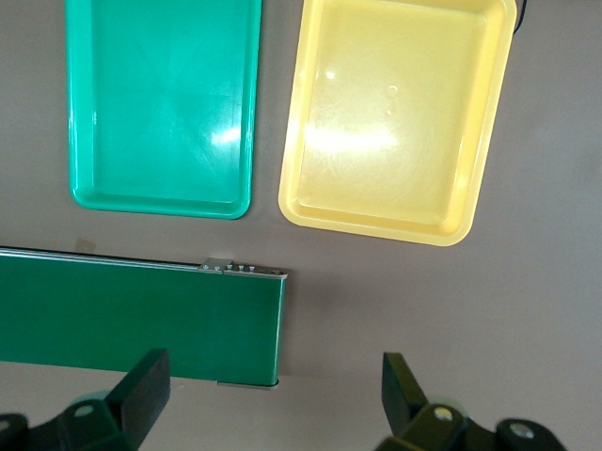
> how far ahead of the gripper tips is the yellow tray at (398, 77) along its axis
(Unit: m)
0.353 meters
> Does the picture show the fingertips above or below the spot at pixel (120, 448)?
above
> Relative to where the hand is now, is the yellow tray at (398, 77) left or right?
right
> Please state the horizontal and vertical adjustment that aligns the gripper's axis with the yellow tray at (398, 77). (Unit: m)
right 0.142 meters, up 0.223 meters
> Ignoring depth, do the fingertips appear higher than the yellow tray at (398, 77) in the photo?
no
